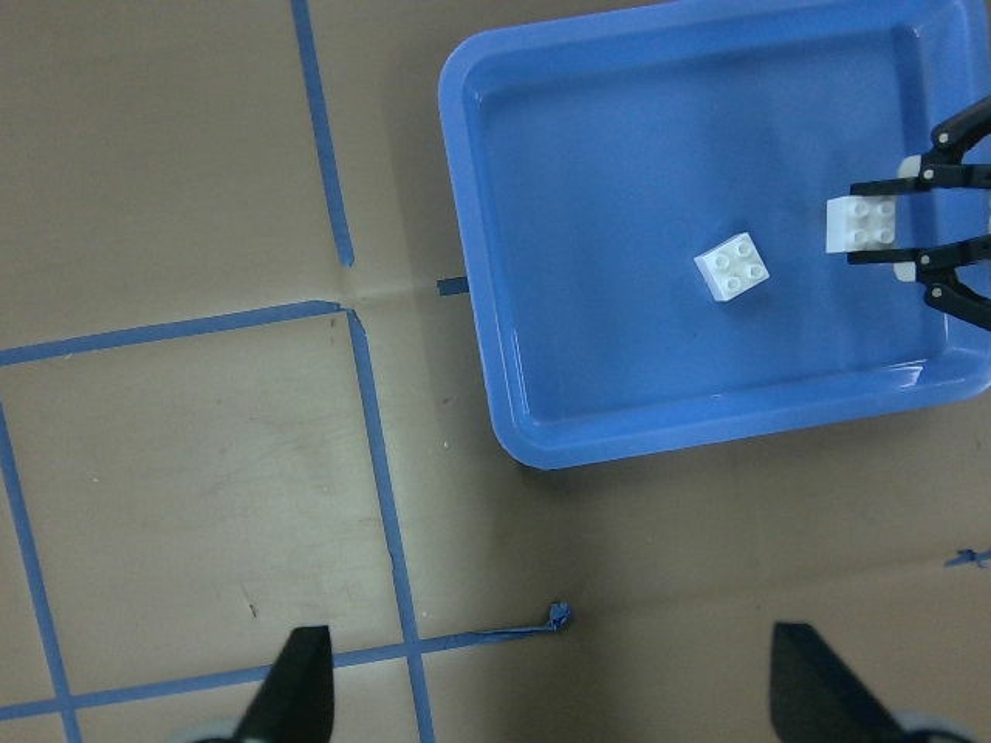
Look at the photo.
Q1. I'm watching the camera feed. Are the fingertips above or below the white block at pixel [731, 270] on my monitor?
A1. Below.

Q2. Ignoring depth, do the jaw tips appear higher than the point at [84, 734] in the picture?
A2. Yes.

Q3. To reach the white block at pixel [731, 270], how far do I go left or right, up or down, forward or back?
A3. 5.1in right, then 3.5in up, then 11.9in forward.

